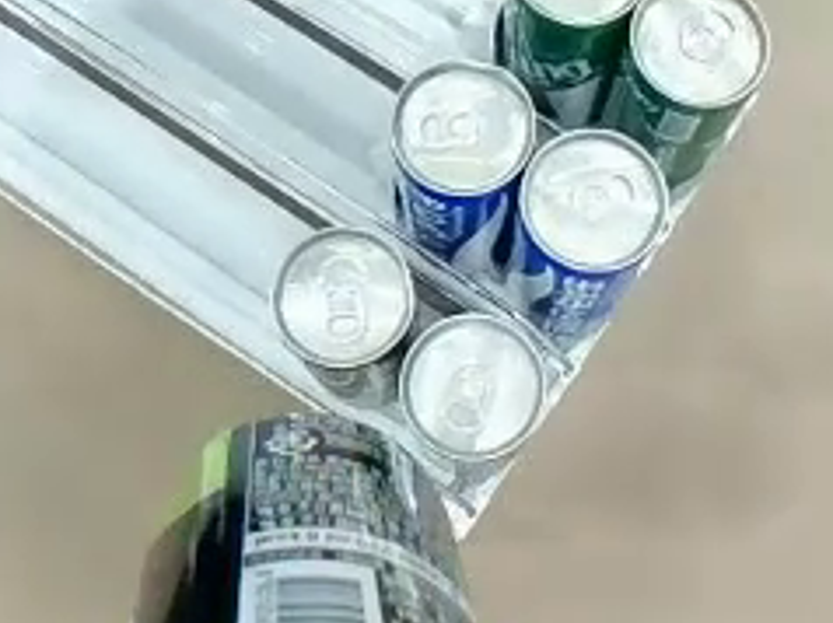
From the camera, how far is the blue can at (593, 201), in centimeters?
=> ~42.9 centimeters
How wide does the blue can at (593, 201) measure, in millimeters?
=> ~47 millimeters
